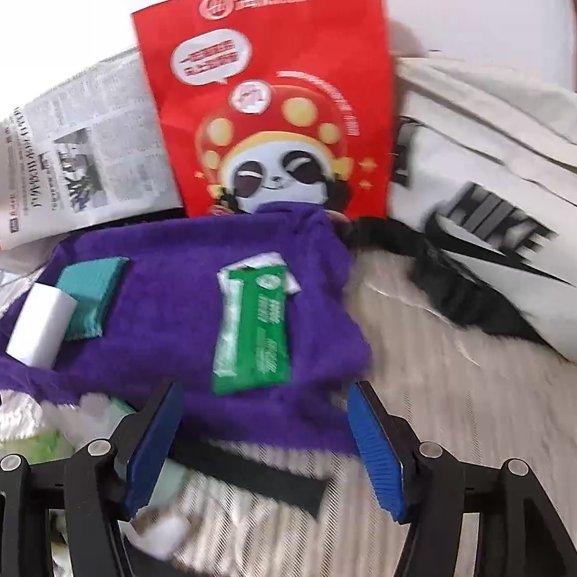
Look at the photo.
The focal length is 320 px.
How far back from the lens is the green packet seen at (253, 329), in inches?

Roughly 9.8 in from the viewpoint.

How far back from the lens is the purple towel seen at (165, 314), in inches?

Roughly 11.3 in from the viewpoint.

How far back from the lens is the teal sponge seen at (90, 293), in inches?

Roughly 11.9 in from the viewpoint.

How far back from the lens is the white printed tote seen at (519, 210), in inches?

Roughly 6.9 in from the viewpoint.

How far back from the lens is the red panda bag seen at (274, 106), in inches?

Roughly 9.9 in from the viewpoint.

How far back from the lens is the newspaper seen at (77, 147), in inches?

Roughly 11.9 in from the viewpoint.

